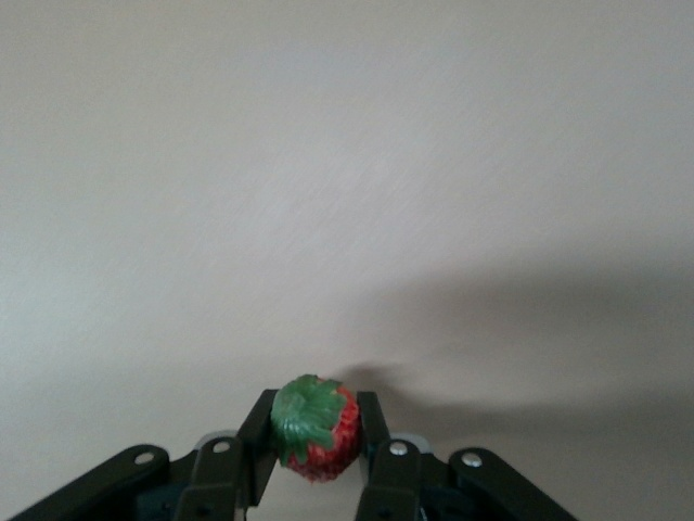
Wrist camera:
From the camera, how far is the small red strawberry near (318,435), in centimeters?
About 13.1 centimeters

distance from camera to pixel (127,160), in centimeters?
About 18.9 centimeters

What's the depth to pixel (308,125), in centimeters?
About 16.6 centimeters

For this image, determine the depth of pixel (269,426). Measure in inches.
About 5.4 inches

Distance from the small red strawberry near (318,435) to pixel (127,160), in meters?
About 0.147 meters

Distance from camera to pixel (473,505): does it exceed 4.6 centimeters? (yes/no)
Yes

